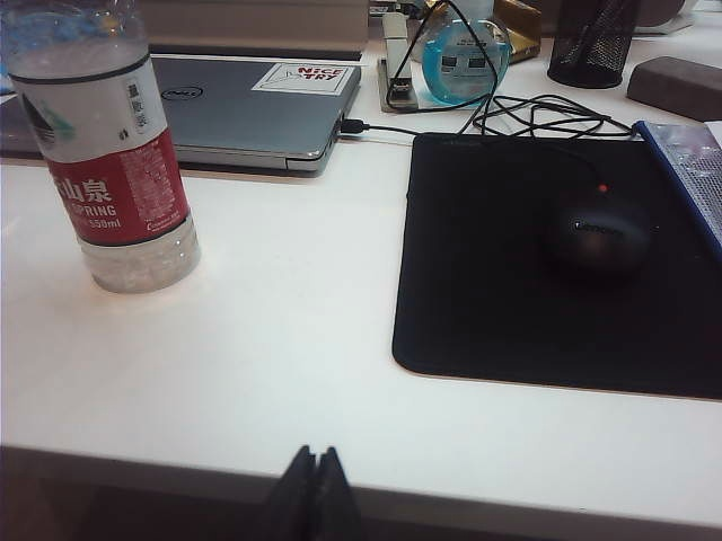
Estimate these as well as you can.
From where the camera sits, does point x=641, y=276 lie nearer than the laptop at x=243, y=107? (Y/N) Y
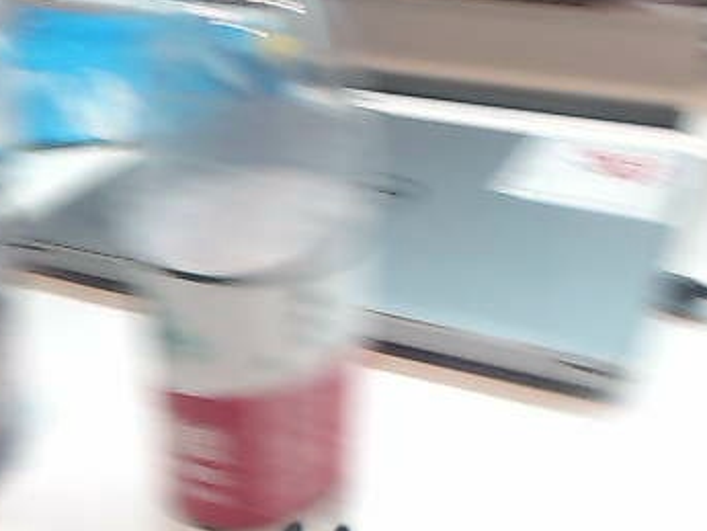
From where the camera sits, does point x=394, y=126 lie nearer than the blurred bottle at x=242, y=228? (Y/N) N
